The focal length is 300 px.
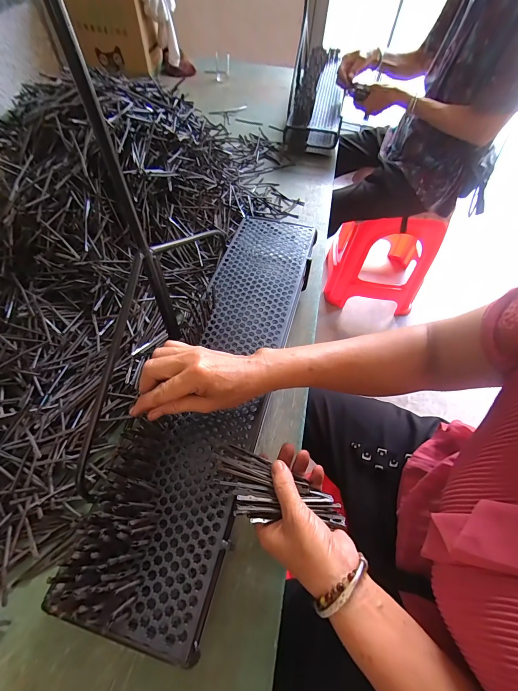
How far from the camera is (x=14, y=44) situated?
98.7cm

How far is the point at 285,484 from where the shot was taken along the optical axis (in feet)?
0.976

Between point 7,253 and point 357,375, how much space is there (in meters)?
0.581

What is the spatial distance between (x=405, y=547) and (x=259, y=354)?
284mm

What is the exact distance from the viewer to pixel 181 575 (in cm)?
28.1

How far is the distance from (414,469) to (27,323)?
62.1 centimetres

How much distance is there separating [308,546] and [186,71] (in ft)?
5.560

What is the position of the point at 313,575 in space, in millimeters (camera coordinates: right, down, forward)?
(46, 191, 253)

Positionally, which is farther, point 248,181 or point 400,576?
point 248,181

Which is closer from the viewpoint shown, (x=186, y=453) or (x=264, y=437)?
(x=186, y=453)

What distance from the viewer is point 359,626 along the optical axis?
236mm

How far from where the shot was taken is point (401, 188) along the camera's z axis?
0.936 m

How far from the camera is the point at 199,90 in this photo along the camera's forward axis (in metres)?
1.202

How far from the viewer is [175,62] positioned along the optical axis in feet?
3.999

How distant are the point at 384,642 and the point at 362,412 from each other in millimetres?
321

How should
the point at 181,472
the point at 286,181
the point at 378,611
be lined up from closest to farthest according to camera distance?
the point at 378,611 → the point at 181,472 → the point at 286,181

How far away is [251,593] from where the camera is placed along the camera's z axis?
0.339m

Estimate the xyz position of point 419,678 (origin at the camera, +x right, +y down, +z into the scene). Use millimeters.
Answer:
(118, 244, 223)

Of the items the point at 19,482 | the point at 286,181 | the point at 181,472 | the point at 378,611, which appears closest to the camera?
the point at 378,611

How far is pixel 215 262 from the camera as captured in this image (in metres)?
0.621

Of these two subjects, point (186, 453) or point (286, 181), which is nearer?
point (186, 453)

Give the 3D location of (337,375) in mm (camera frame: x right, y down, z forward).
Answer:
(89, 34, 343)

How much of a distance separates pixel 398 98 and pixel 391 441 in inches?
36.88
